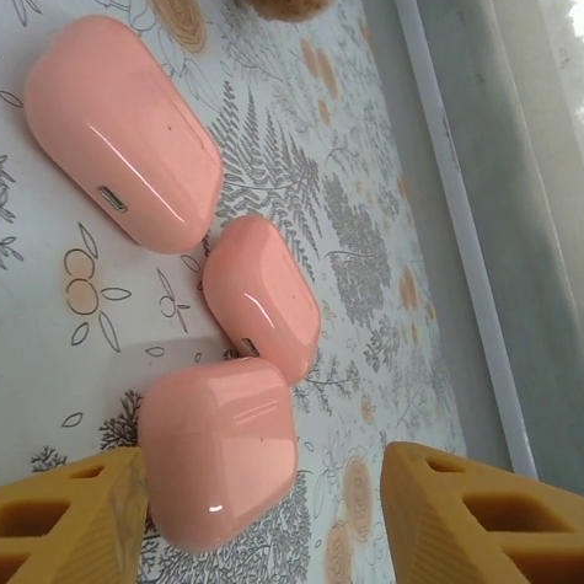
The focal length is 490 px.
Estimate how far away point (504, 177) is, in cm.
65.4
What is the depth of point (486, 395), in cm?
67.0
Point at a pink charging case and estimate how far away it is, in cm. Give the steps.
Position in the image: (107, 116)
Edge pixels: (48, 50), (212, 215)
Size in the image = sqrt((212 - 48)^2 + (215 - 50)^2) = 233 px
Real size: about 5.6 cm
Depth = focal length * real size / size in the image = 490 * 5.6 / 233 = 11.8 cm
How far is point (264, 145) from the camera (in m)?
0.235
